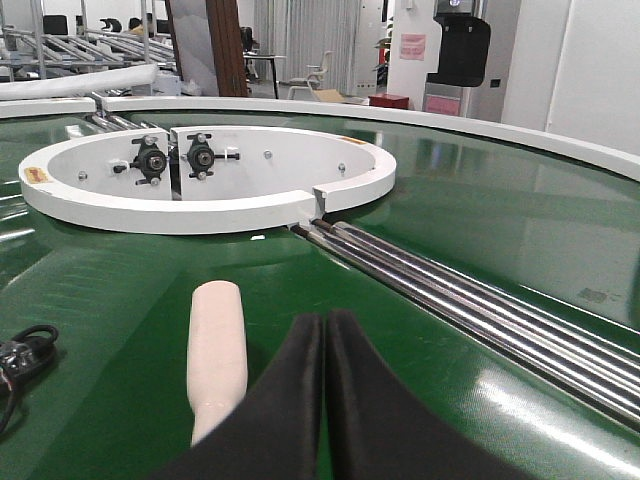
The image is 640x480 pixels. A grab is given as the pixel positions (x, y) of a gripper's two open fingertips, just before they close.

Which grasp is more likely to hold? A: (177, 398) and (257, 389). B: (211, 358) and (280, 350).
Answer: A

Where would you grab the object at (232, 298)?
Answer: [[172, 378], [261, 370]]

